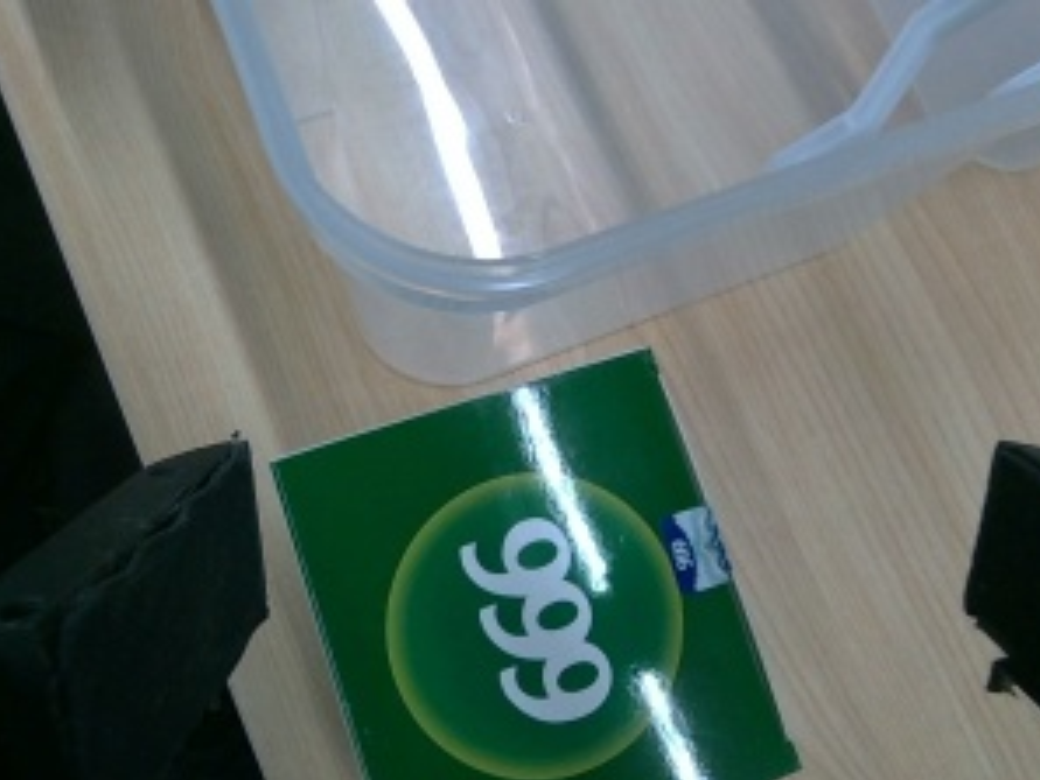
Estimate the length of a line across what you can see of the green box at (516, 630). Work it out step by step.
Real size ≈ 7.3 cm
Edges: (340, 684), (726, 567)
Size in the image = √((726 − 340)² + (684 − 567)²) = 403 px
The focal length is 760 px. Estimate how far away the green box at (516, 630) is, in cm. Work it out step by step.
Distance = focal length × real size / size in the image = 760 × 7.3 / 403 = 13.8 cm
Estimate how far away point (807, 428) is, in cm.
23.5
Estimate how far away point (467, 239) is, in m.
0.228
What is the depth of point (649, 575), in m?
0.142
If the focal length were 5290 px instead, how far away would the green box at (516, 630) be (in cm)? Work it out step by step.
Distance = focal length × real size / size in the image = 5290 × 7.3 / 403 = 95.8 cm
